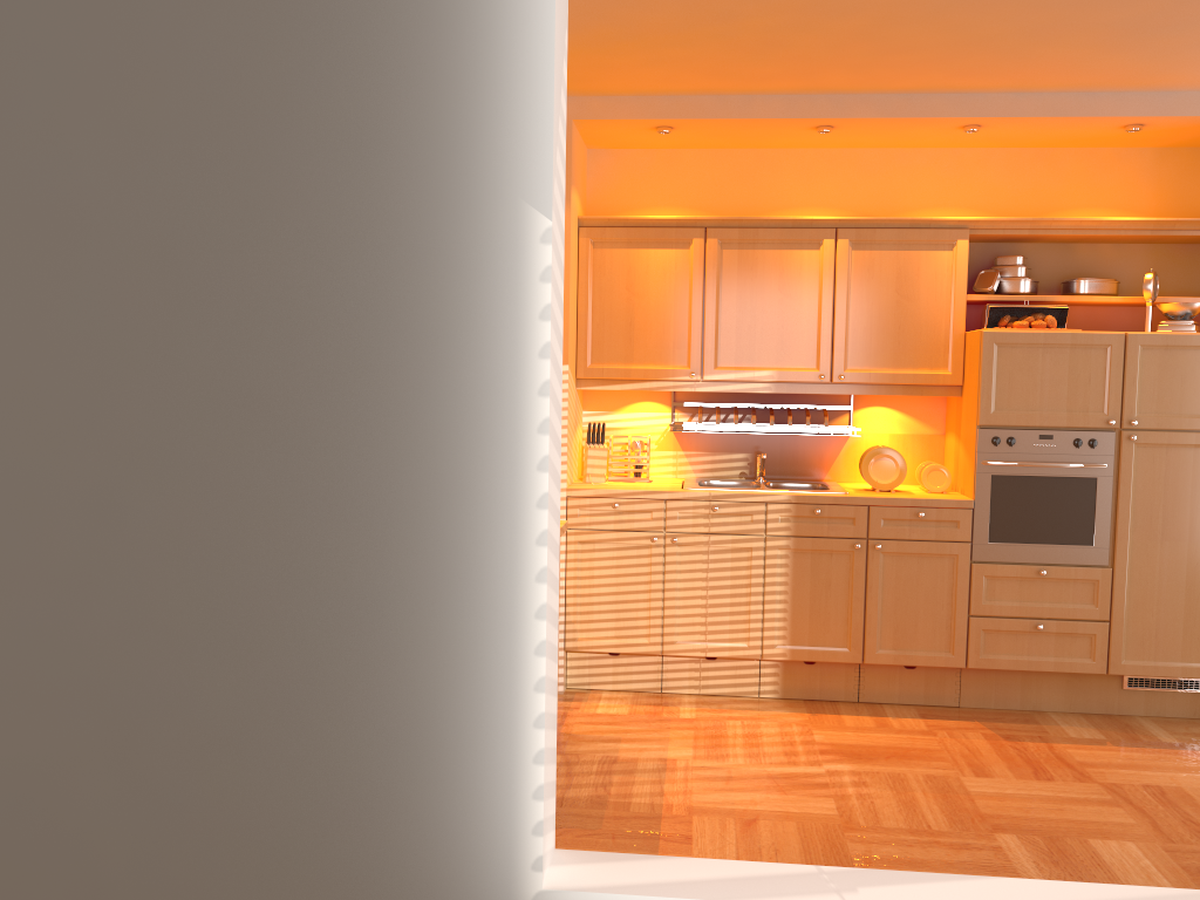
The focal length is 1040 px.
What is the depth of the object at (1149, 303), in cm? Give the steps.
Edge pixels: (1151, 269), (1148, 332)
Actual size ≈ 28.0 cm
Size in pixels = √((1151 - 1148)² + (332 - 269)²) = 63 px
Depth = focal length · actual size / size in pixels = 1040 · 28.0 / 63 = 462.2 cm
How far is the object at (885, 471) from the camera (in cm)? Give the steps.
Edge pixels: (859, 468), (906, 468)
Actual size ≈ 22.0 cm
Size in pixels = 906 - 859 = 47 px
Depth = focal length · actual size / size in pixels = 1040 · 22.0 / 47 = 486.8 cm
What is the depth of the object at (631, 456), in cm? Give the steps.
Edge pixels: (628, 436), (628, 482)
Actual size ≈ 22.6 cm
Size in pixels = 482 - 436 = 46 px
Depth = focal length · actual size / size in pixels = 1040 · 22.6 / 46 = 511.0 cm
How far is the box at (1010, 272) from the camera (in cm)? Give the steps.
Edge pixels: (990, 269), (1028, 268)
Actual size ≈ 17.8 cm
Size in pixels = √((1028 - 990)² + (269 - 268)²) = 38 px
Depth = focal length · actual size / size in pixels = 1040 · 17.8 / 38 = 487.2 cm
